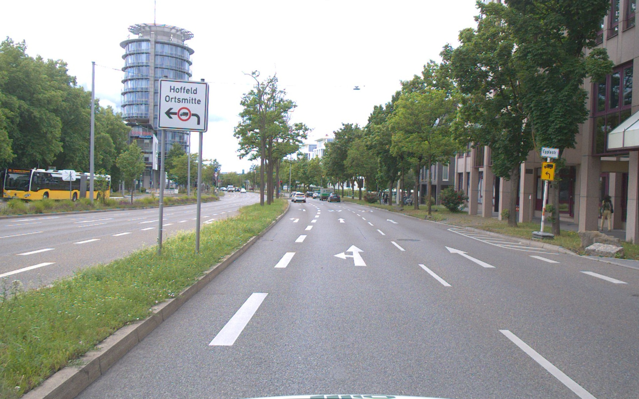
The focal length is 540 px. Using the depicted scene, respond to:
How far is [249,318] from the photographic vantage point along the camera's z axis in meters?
6.82

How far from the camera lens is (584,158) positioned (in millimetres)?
23465

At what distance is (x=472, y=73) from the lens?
22.2 m

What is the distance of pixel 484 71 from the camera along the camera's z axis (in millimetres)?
22386

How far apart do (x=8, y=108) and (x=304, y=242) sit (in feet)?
152

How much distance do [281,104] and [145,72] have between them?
33.7m

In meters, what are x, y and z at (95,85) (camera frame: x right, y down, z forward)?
(-18.01, -8.29, 42.22)

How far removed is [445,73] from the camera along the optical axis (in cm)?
2404

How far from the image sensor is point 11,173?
4811 centimetres

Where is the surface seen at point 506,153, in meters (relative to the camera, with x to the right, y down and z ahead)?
(8.43, -1.88, 24.95)

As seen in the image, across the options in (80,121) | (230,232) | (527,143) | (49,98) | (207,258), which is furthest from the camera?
(80,121)

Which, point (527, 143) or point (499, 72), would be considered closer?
point (499, 72)

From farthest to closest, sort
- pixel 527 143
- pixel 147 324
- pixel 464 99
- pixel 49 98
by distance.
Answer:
1. pixel 49 98
2. pixel 464 99
3. pixel 527 143
4. pixel 147 324

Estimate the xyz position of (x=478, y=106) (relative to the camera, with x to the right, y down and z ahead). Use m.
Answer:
(6.85, -3.81, 23.95)

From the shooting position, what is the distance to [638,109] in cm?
1935

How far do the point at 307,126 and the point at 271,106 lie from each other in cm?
1781

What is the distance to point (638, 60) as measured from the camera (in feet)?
64.1

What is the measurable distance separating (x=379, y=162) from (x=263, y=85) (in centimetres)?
2369

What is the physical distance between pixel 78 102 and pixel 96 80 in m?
22.1

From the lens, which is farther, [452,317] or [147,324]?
[452,317]

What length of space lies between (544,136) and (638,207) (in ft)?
13.3

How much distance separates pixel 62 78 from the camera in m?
61.7

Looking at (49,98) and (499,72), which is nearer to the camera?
(499,72)
